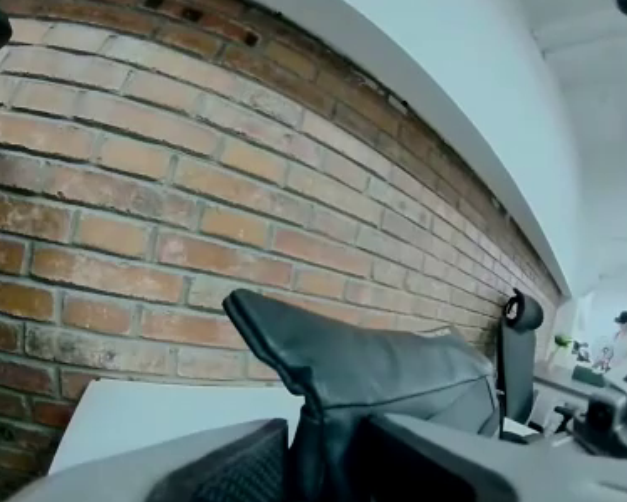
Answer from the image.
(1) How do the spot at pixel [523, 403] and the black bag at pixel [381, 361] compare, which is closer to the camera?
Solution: black bag at pixel [381, 361]
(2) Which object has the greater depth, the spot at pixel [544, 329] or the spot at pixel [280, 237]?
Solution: spot at pixel [544, 329]
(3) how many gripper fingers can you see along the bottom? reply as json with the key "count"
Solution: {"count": 2}
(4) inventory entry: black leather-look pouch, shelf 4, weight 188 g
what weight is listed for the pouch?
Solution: the pouch is listed at 188 g.
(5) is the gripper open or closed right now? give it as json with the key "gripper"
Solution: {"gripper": "closed"}
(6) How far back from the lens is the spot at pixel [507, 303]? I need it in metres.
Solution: 1.010
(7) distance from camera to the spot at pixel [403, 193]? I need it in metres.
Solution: 0.608
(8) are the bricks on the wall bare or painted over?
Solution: mostly bare
